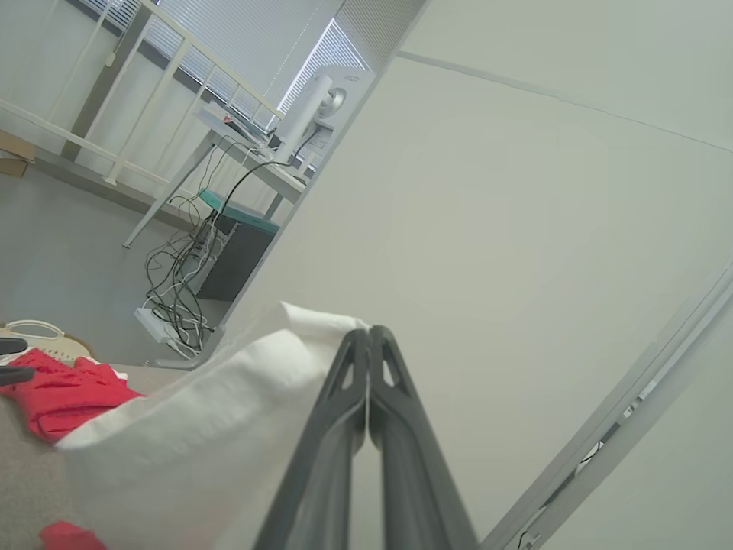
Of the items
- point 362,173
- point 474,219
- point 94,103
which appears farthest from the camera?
point 94,103

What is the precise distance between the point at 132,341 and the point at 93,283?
0.386 meters

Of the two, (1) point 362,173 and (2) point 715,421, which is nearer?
(2) point 715,421

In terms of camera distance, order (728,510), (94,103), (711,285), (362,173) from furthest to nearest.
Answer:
(94,103)
(362,173)
(711,285)
(728,510)

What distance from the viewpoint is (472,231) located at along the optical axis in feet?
2.853

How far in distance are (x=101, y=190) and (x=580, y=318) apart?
2.830 m

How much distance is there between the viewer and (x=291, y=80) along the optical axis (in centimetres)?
304.3

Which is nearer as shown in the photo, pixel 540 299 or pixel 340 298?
pixel 540 299

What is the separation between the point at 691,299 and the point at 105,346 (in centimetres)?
149.4

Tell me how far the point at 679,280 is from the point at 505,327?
11.68 inches

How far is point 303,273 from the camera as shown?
1.121 m

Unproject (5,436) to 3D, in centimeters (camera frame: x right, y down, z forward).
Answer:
(-38.3, 17.0, 37.1)

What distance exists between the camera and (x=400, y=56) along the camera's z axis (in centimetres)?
114.8

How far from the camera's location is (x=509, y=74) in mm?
932

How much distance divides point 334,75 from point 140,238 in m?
1.496

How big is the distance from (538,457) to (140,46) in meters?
2.982

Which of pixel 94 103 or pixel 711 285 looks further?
pixel 94 103

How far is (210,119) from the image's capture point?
177.5 centimetres

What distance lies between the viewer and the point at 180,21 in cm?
243.2

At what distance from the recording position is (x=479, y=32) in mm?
1019

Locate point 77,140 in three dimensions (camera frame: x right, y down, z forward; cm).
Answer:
(-180.6, -84.1, 236.7)

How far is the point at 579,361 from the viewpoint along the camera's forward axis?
677 mm

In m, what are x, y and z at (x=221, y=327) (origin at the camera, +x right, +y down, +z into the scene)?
(-0.487, 0.175, 1.244)
